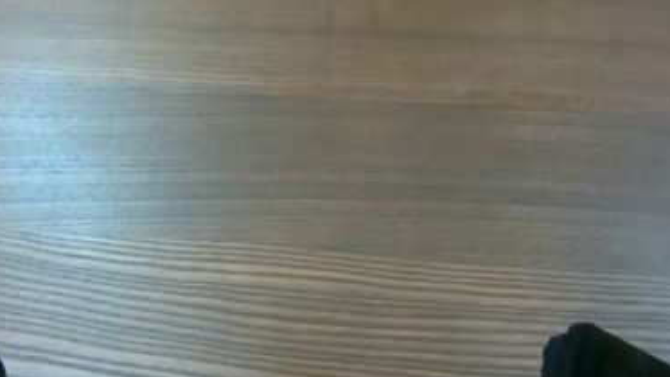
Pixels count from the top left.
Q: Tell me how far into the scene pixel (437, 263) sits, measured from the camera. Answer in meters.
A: It's 0.459 meters away.
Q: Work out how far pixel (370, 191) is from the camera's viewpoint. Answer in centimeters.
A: Maybe 46.0 centimeters.
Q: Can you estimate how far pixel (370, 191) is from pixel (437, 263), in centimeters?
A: They're about 7.4 centimeters apart.
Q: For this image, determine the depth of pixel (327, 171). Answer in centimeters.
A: Roughly 46.0 centimeters.
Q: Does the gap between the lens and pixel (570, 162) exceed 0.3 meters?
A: Yes
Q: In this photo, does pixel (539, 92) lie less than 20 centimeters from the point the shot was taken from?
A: No
